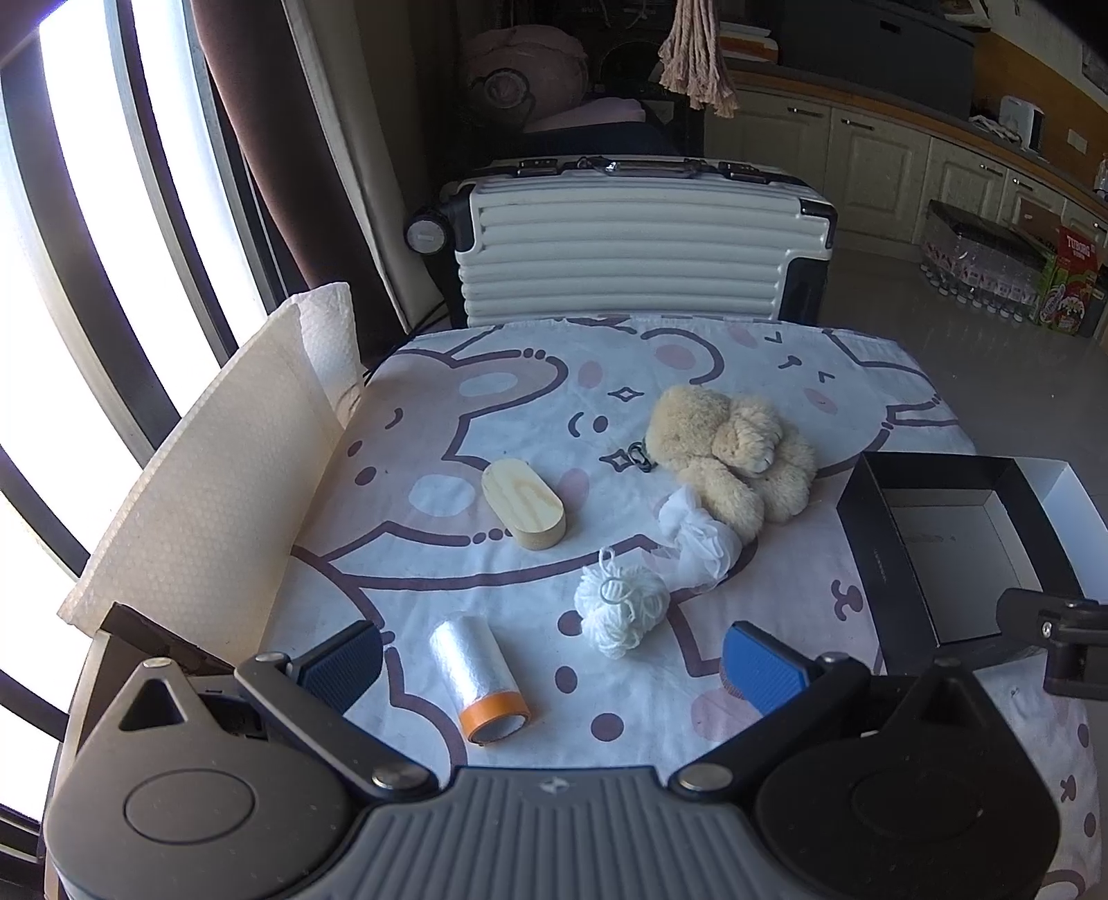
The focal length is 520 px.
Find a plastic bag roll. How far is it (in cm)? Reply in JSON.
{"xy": [478, 679], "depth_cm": 31.0}
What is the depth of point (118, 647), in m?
0.246
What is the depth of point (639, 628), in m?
0.337
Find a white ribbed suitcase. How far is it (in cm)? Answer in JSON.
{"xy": [582, 235], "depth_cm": 55.8}
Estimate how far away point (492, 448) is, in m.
0.500
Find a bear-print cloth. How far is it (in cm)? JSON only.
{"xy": [401, 542], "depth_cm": 44.0}
